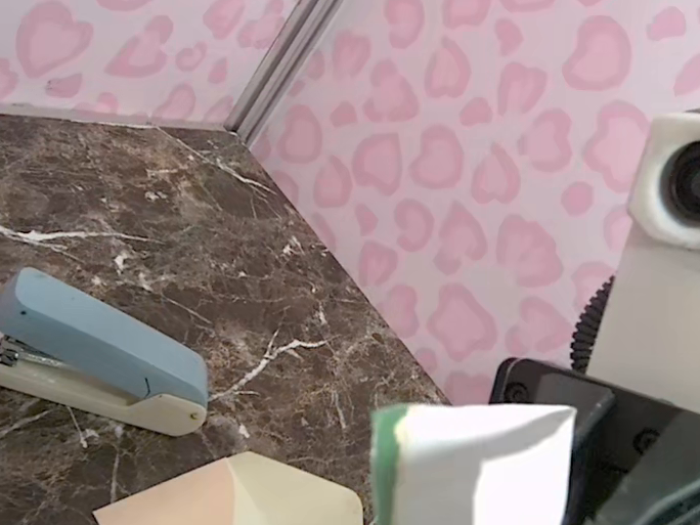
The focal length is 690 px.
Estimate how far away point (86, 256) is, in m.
0.556
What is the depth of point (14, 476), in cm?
40.2
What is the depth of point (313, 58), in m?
0.869
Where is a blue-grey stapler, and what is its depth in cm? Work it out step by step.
Pixel: (56, 346)
Edge pixels: (76, 408), (109, 306)
Size in the image = √((109 − 76)² + (408 − 306)²) = 107 px
Real size ≈ 6.8 cm
Distance = focal length × real size ÷ size in the image = 690 × 6.8 ÷ 107 = 43.9 cm
